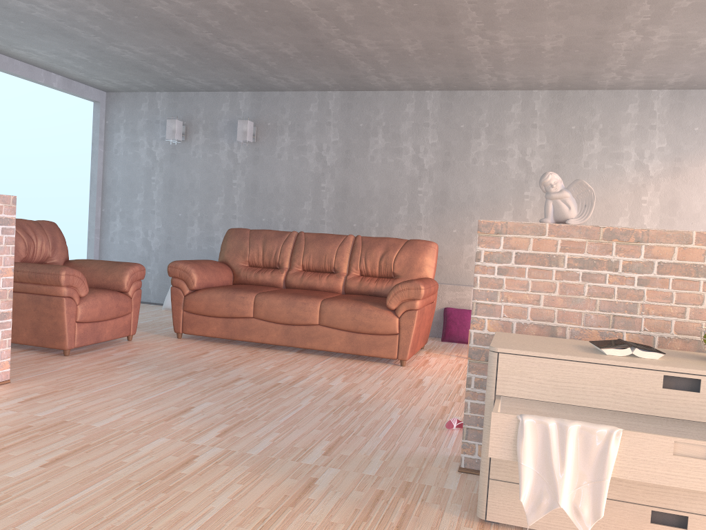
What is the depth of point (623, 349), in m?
2.09
